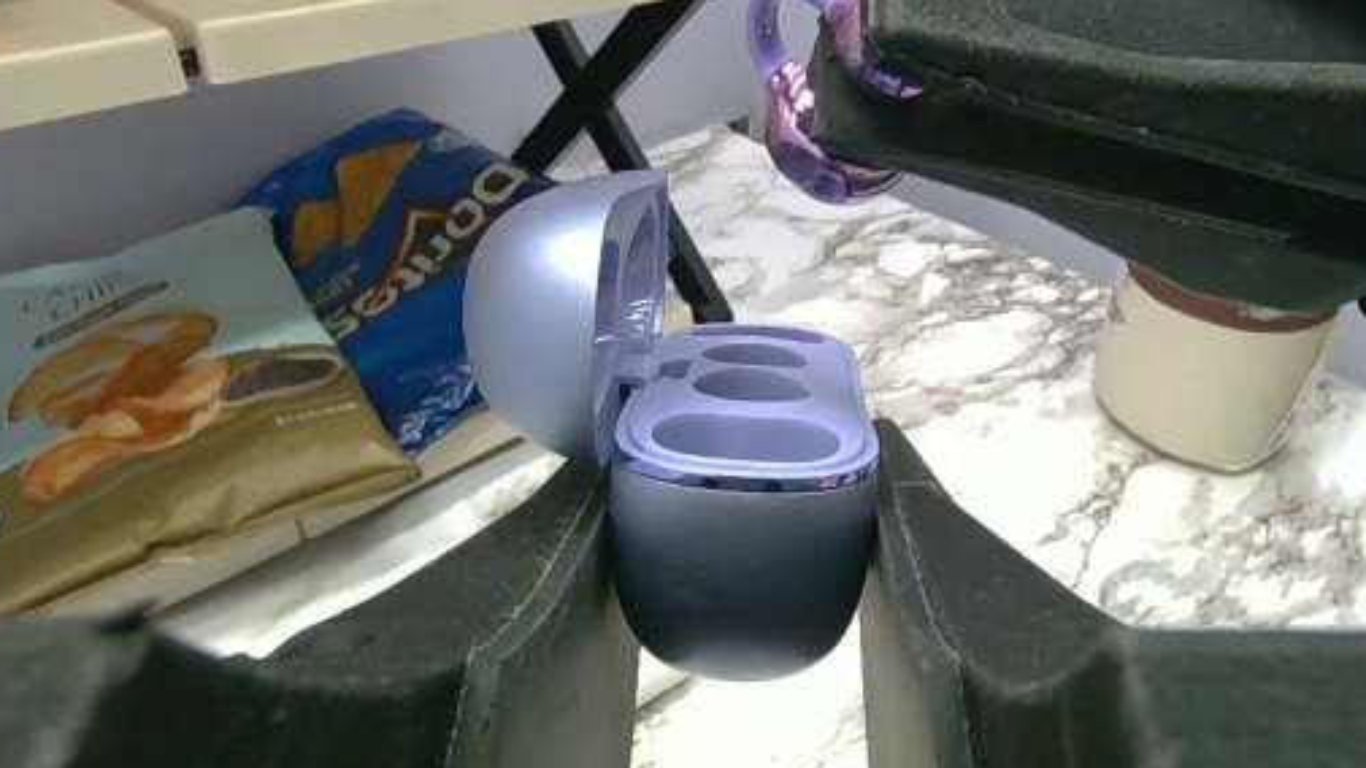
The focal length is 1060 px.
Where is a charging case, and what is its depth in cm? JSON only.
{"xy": [728, 434], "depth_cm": 11.3}
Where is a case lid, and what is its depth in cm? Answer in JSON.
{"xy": [566, 274], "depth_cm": 10.6}
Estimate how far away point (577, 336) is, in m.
0.105
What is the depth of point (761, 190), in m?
0.829
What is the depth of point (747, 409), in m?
0.114
